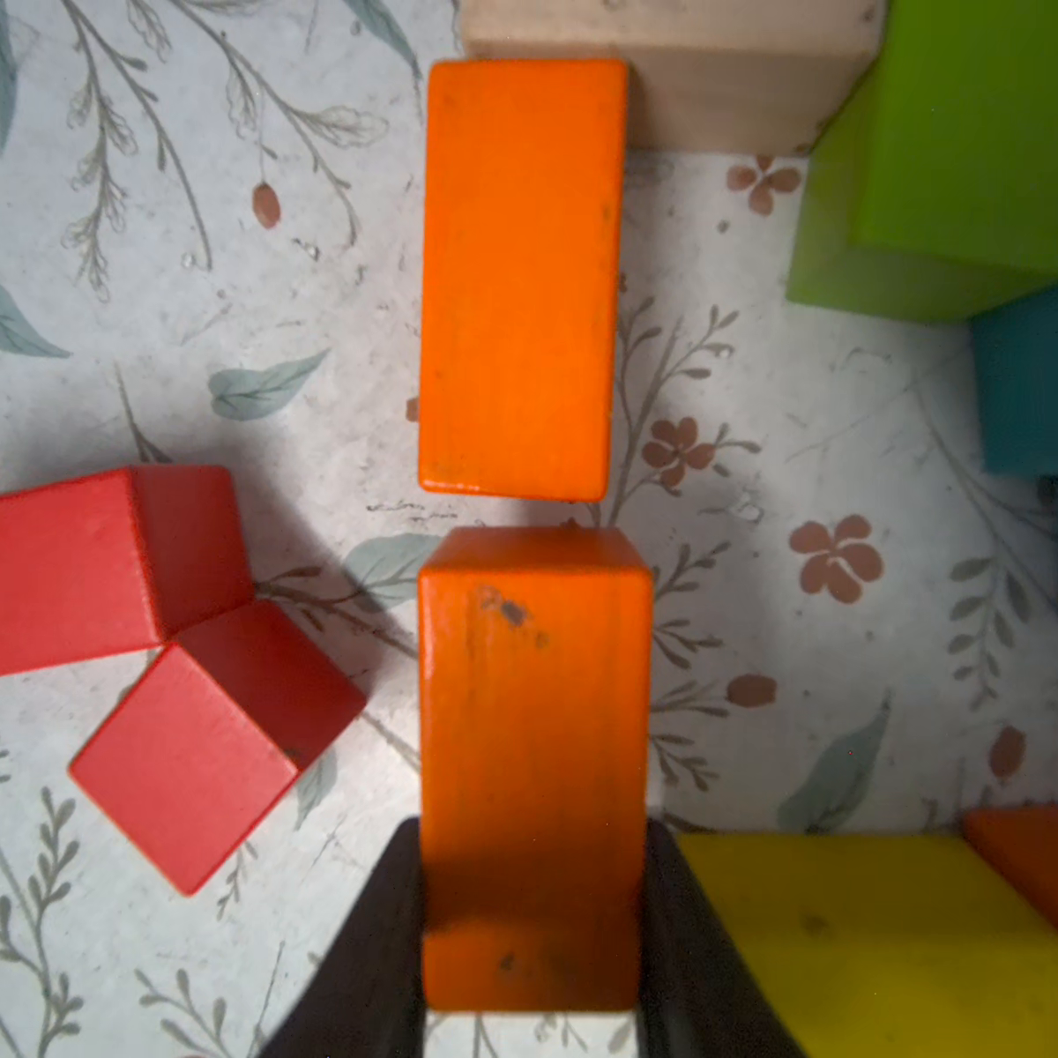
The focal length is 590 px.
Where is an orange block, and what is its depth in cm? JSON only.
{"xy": [532, 600], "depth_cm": 7.5}
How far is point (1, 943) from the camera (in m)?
0.135
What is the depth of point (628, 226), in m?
0.114
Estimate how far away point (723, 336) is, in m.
0.113
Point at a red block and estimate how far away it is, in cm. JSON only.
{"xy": [73, 570], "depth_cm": 9.7}
